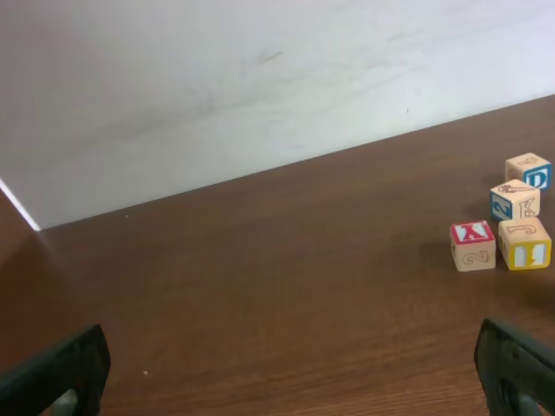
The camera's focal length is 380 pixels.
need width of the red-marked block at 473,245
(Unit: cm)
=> Approximately 3.4 cm.
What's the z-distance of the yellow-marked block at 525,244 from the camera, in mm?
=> Roughly 296 mm.
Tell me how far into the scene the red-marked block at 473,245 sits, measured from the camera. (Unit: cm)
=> Around 31.1 cm.
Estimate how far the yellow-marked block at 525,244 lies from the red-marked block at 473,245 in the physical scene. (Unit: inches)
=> Roughly 1.5 in.
